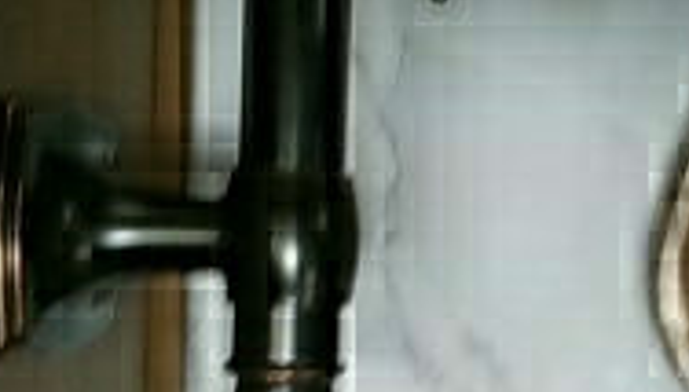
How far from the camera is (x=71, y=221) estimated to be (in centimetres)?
22.2

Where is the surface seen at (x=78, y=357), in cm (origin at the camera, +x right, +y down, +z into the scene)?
(-5.7, 3.5, 25.6)

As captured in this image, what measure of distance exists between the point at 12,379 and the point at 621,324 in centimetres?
15.1

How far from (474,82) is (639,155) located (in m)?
0.05

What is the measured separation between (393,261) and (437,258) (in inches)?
0.47

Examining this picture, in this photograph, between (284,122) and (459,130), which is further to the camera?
(459,130)

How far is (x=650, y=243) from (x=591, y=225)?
0.053ft

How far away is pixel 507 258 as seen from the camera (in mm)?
300

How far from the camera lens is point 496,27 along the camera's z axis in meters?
0.30

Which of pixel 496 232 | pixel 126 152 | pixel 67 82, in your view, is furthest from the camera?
pixel 496 232

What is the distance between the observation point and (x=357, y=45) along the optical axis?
0.31 meters

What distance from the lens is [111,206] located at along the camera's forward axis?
226 mm

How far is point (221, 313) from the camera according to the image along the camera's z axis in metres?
0.31

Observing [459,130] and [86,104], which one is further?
[459,130]

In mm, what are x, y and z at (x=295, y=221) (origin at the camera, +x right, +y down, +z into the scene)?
(-10, 5, 224)

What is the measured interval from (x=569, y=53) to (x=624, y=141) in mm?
28

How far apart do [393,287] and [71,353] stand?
0.294 feet

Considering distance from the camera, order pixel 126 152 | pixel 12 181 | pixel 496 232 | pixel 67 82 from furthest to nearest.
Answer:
1. pixel 496 232
2. pixel 126 152
3. pixel 67 82
4. pixel 12 181

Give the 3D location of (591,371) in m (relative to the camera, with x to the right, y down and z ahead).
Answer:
(0.065, 0.047, 0.295)

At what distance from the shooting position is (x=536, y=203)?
29.8 centimetres

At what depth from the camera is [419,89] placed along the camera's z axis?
12.00 inches

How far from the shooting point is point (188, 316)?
1.025 ft
